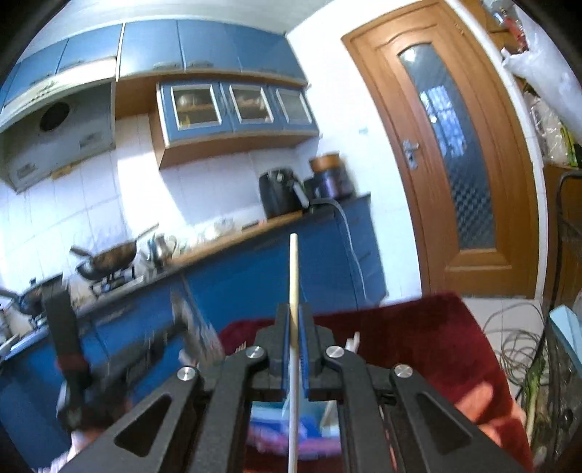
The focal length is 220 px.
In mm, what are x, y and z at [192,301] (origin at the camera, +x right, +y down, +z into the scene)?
(-346, 172, 711)

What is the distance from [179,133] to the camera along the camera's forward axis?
857 mm

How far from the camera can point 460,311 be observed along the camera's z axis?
31.4 centimetres

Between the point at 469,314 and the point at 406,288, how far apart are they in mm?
1287

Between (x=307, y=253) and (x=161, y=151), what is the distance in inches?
36.18

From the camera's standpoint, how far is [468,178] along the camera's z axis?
904 millimetres

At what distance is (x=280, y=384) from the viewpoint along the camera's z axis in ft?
0.222

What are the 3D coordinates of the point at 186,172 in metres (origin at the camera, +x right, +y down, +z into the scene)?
(-0.633, -0.481, 1.171)

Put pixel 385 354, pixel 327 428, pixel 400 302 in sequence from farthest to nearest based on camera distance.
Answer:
pixel 400 302
pixel 385 354
pixel 327 428

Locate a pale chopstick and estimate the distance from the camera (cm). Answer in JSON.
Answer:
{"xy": [294, 269], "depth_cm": 13.4}

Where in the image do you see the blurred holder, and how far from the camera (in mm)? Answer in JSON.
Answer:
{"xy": [269, 415], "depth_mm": 151}

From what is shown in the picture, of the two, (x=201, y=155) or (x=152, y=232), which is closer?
(x=152, y=232)

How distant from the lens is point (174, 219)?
44.50 inches

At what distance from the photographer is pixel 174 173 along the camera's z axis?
3.693 ft

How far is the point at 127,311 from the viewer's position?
559 millimetres

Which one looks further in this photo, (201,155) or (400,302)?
(201,155)

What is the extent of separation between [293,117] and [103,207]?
1.309 m

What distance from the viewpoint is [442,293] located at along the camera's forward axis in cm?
39.4

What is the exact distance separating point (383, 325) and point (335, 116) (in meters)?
1.475
